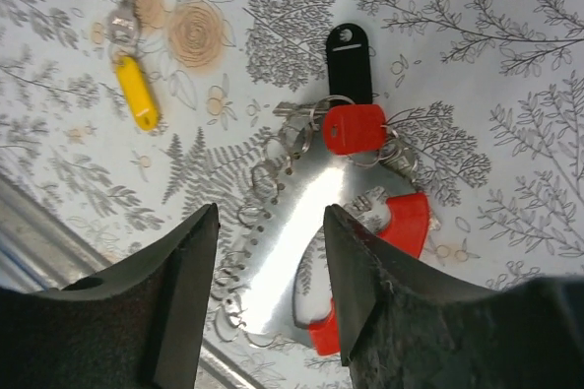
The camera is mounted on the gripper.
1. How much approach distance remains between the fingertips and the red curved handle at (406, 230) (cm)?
Approx. 1.9cm.
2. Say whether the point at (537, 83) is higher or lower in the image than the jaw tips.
In the image, the point at (537, 83) appears higher than the jaw tips.
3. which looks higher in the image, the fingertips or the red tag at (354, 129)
In the image, the red tag at (354, 129) appears higher than the fingertips.
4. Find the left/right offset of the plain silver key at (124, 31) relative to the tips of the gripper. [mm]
My estimate is 94mm left.
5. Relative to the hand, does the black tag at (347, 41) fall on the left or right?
That's right.
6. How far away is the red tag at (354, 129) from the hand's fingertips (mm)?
Around 58mm, I'd say.
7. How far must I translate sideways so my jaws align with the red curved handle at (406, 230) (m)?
0.069m right, roughly.
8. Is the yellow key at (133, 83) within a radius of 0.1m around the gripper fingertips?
No
